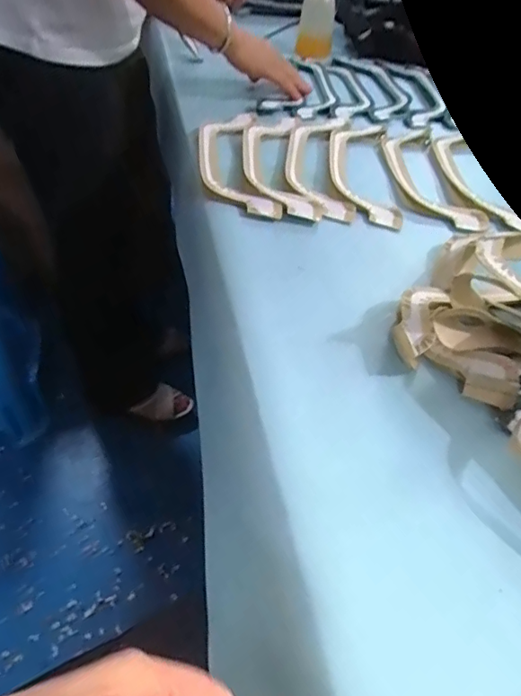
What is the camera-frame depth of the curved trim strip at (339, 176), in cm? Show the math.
Edge pixels: (371, 125), (393, 231)
True size parallel to the image plane ≈ 13.9 cm
Size in pixels = √((393 − 371)² + (231 − 125)²) = 108 px
Focal length ≈ 530 px
Depth = focal length × true size ÷ size in pixels = 530 × 13.9 ÷ 108 = 68.2 cm
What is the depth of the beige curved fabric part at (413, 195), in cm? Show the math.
Edge pixels: (400, 134), (464, 232)
True size parallel to the image plane ≈ 15.0 cm
Size in pixels = √((464 − 400)² + (232 − 134)²) = 117 px
Depth = focal length × true size ÷ size in pixels = 530 × 15.0 ÷ 117 = 67.9 cm
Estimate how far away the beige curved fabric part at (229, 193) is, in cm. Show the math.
Edge pixels: (240, 114), (271, 220)
True size parallel to the image plane ≈ 13.7 cm
Size in pixels = √((271 − 240)² + (220 − 114)²) = 110 px
Depth = focal length × true size ÷ size in pixels = 530 × 13.7 ÷ 110 = 66.0 cm
